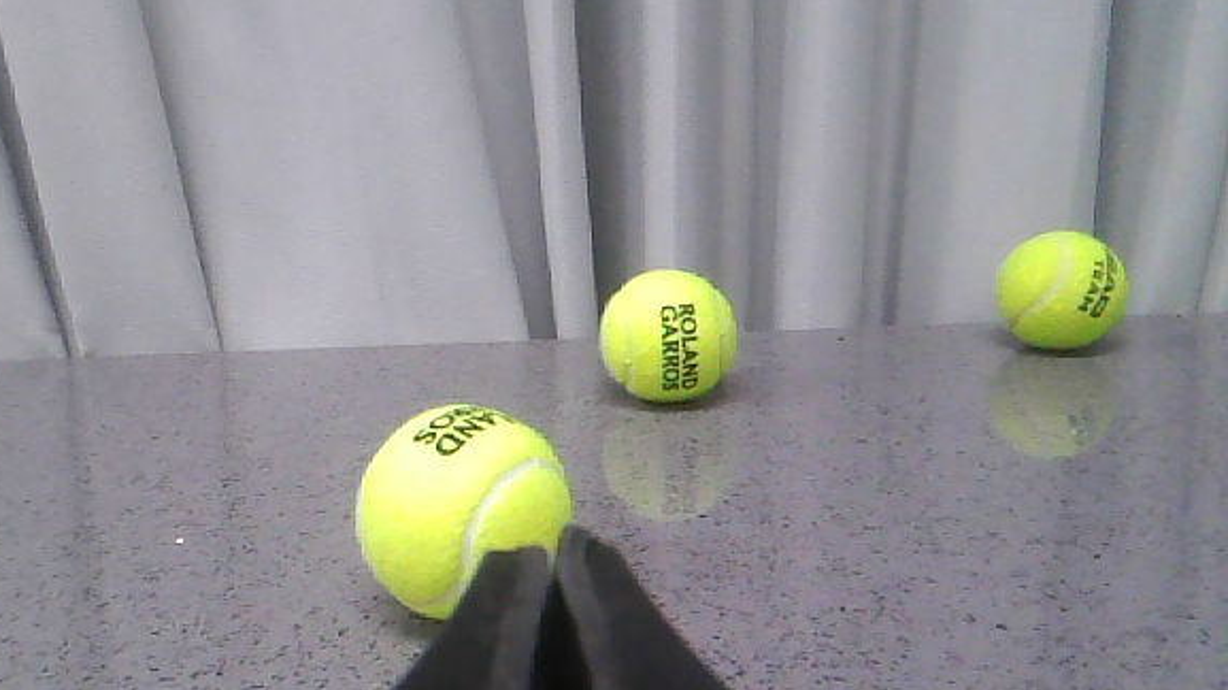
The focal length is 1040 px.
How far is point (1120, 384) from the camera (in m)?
0.528
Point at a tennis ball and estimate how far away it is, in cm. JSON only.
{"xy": [465, 484], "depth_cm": 30.6}
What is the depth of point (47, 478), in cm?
48.4
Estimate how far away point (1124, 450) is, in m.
0.444
